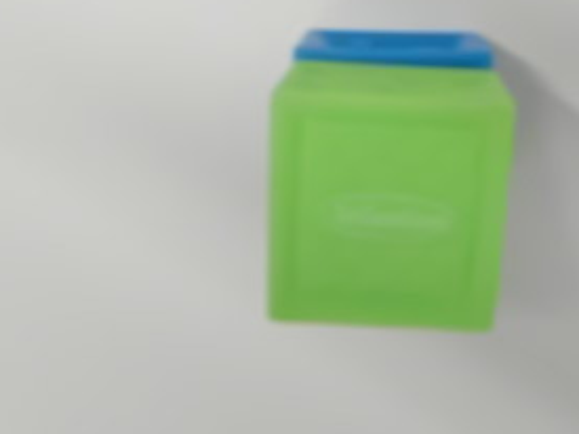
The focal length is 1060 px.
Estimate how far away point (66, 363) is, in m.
0.36
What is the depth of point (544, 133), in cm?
34.1
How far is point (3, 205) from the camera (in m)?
0.35
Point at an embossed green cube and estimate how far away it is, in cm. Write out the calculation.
Position in the image: (392, 135)
Edges: (273, 178), (507, 183)
Apparent size = √((507 - 273)² + (183 - 178)²) = 234 px
Physical size ≈ 5.2 cm
Depth = focal length × physical size / apparent size = 1060 × 5.2 / 234 = 23.6 cm
